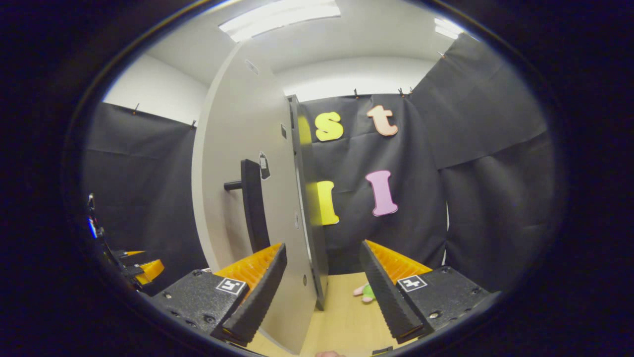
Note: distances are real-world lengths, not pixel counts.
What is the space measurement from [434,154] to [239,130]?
1.105 metres

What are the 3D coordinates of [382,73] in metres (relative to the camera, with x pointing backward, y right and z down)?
(-1.085, 0.618, -1.173)

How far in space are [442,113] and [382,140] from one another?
0.478 m

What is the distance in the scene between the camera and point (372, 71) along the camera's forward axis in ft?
3.659

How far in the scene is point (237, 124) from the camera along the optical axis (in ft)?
0.594

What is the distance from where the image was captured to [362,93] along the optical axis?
109.0 cm

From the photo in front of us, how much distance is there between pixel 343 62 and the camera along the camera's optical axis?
122.7 centimetres

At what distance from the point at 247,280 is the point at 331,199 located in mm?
920

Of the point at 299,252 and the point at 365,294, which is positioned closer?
the point at 299,252

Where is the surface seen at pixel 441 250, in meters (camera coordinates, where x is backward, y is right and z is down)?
(-0.776, 0.887, 0.560)

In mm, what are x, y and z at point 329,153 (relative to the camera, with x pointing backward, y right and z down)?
(-1035, 74, -210)

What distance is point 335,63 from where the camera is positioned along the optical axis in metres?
1.250

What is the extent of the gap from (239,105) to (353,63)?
67.08 inches

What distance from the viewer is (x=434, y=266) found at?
2.555ft

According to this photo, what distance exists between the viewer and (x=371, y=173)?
0.951 m

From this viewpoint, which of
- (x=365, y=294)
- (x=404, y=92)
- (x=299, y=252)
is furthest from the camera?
(x=404, y=92)

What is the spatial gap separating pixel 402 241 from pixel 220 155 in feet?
3.545

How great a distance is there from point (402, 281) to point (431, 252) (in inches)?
45.35

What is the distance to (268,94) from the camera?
0.307 m

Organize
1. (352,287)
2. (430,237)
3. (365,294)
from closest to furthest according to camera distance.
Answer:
(365,294), (352,287), (430,237)

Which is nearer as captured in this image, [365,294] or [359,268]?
[365,294]

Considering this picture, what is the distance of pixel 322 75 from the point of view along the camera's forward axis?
1.245 metres

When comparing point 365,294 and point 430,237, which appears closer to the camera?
point 365,294
